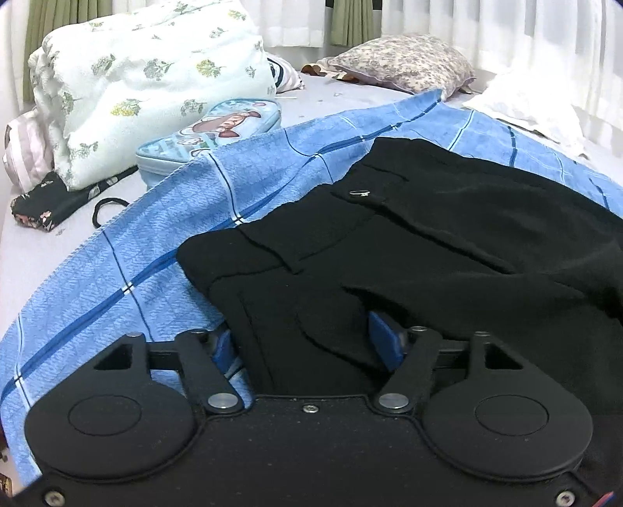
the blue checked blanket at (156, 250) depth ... 19 centimeters
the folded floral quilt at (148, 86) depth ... 33 centimeters
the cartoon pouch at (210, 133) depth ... 27 centimeters
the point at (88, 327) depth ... 14 centimeters
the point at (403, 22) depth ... 120 centimeters
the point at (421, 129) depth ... 45 centimeters
